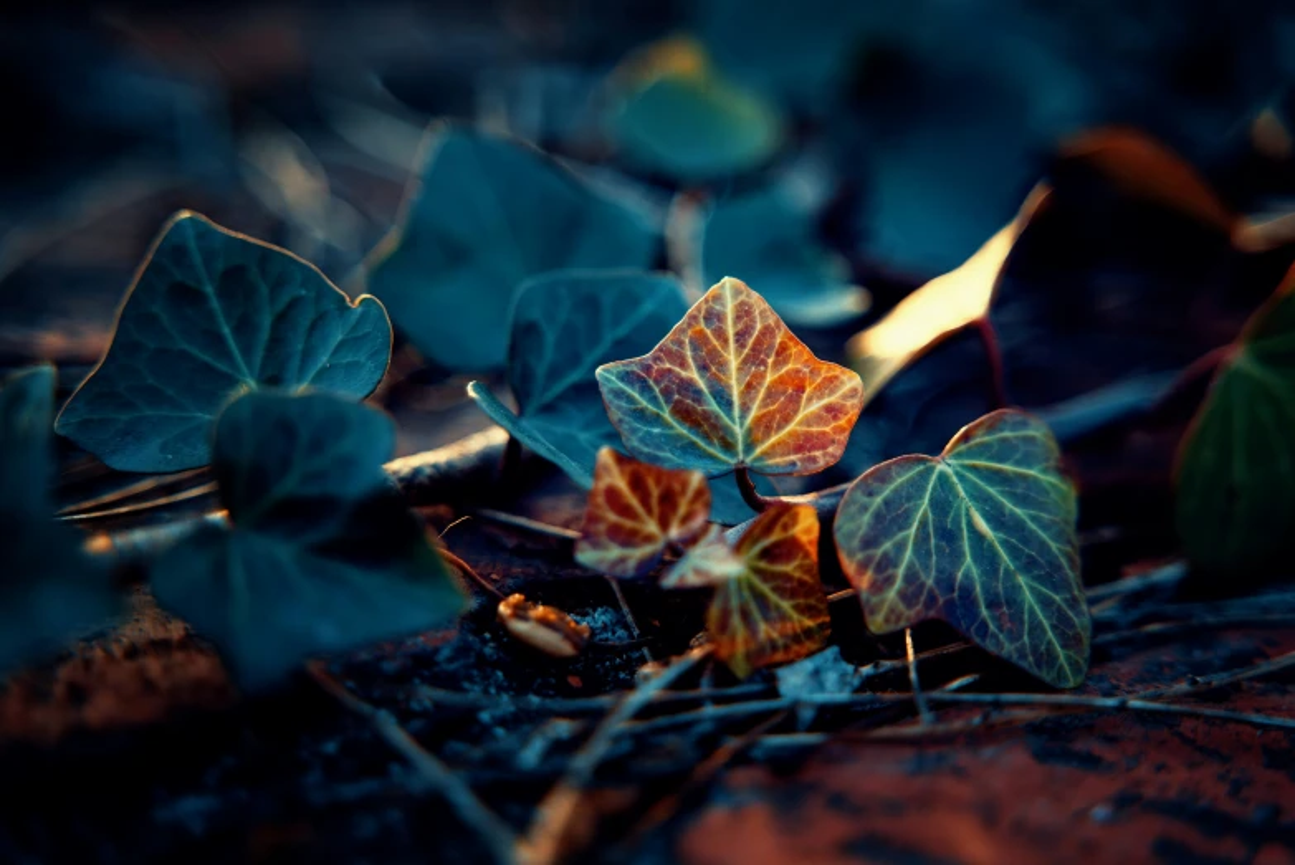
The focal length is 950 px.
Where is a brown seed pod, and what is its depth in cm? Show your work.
Position in the image: (543, 627)
Edge pixels: (500, 606), (584, 645)
Size in pixels = √((584 - 500)² + (645 - 606)²) = 93 px
Actual size ≈ 1.2 cm
Depth = focal length × actual size / size in pixels = 950 × 1.2 / 93 = 12.3 cm
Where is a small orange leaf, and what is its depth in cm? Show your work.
Position in the image: (733, 394)
Edge pixels: (597, 377), (862, 404)
Size in pixels = √((862 - 597)² + (404 - 377)²) = 266 px
Actual size ≈ 3.7 cm
Depth = focal length × actual size / size in pixels = 950 × 3.7 / 266 = 13.2 cm
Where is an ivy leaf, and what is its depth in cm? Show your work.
Position in the image: (215, 344)
Edge pixels: (60, 417), (374, 298)
Size in pixels = √((374 - 60)² + (417 - 298)²) = 336 px
Actual size ≈ 4.8 cm
Depth = focal length × actual size / size in pixels = 950 × 4.8 / 336 = 13.6 cm
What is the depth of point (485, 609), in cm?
13.3
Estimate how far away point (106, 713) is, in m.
0.111
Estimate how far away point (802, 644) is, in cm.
12.4
